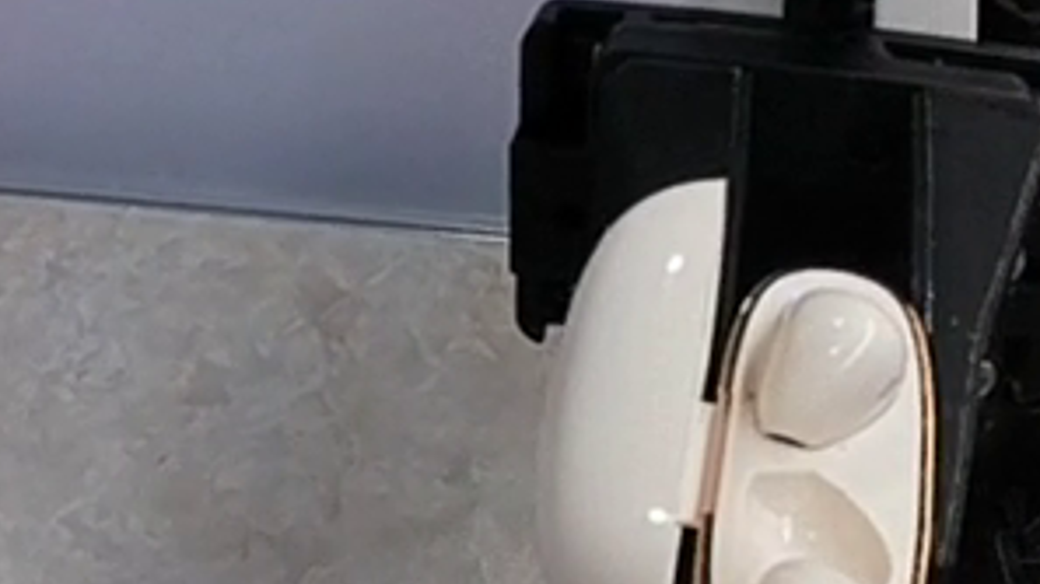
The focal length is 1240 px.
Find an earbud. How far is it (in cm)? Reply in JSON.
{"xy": [838, 358], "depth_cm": 11.8}
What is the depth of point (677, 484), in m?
0.113
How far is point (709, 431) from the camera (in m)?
0.119
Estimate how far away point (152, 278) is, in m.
0.663
